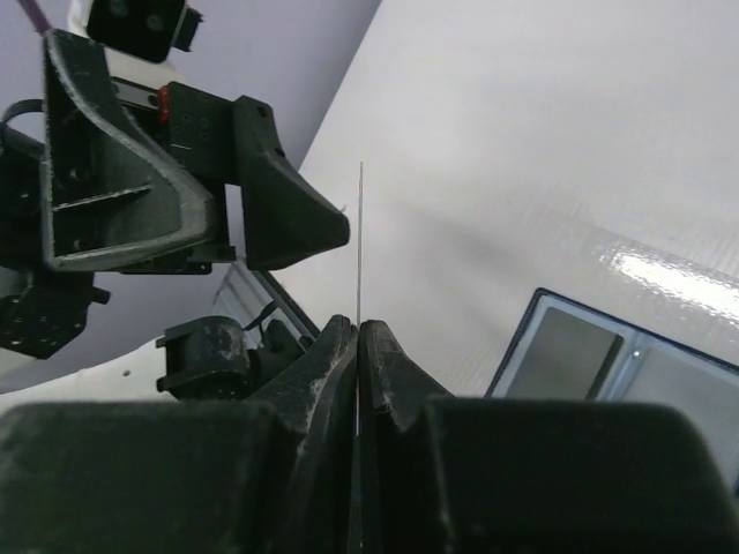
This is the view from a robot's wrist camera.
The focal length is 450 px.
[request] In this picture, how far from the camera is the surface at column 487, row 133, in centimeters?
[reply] approximately 41.0 centimeters
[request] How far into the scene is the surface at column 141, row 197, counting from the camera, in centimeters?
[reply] approximately 16.9 centimeters
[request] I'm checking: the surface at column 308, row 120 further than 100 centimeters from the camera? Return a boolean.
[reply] false
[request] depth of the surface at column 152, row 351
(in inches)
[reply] approximately 16.5 inches
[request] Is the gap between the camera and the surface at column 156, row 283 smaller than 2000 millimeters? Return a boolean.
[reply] true
